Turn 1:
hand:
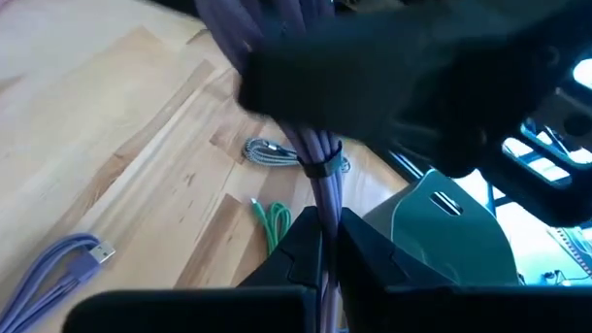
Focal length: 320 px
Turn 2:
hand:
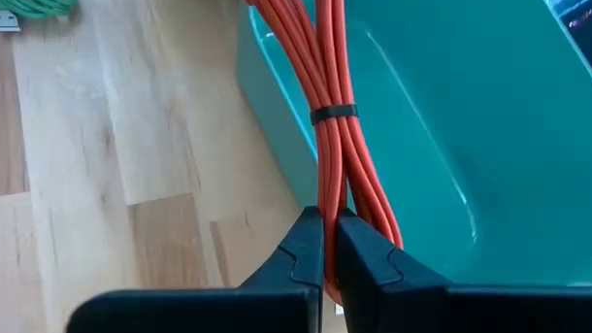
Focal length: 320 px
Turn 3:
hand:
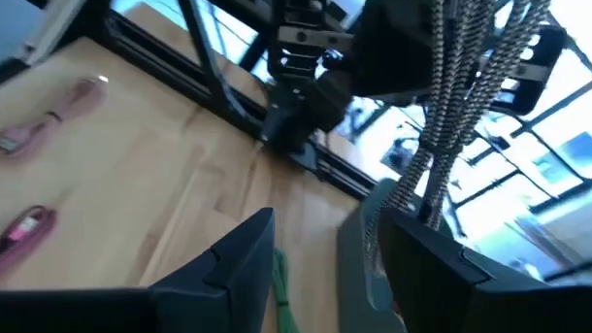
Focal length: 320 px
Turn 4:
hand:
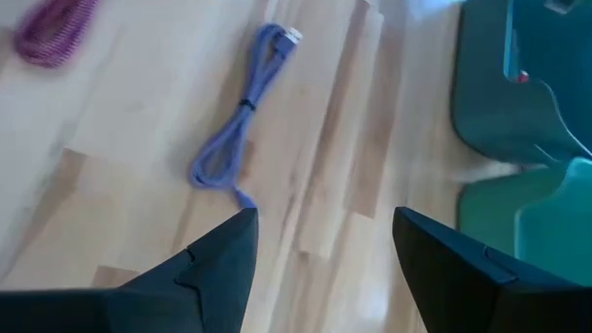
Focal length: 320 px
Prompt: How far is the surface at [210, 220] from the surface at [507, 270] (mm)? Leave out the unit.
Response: 207

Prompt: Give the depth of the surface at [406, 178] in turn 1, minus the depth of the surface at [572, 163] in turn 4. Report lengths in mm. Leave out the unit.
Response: 239

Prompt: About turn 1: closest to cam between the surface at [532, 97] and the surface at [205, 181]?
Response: surface at [532, 97]

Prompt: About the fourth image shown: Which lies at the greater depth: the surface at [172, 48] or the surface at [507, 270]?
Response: surface at [172, 48]

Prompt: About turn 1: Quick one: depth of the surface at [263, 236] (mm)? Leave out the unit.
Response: 330

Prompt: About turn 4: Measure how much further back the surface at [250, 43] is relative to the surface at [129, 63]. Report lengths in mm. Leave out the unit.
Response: 49

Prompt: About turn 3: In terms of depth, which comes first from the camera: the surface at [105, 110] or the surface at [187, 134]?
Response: surface at [105, 110]

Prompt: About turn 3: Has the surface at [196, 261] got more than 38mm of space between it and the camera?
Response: yep

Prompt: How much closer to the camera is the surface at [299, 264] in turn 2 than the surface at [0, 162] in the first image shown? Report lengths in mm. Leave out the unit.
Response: 159

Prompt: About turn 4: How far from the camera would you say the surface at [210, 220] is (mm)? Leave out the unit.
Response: 239

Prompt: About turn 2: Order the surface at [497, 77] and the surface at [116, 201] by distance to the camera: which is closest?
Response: surface at [116, 201]

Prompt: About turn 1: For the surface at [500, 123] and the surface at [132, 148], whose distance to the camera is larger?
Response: surface at [132, 148]

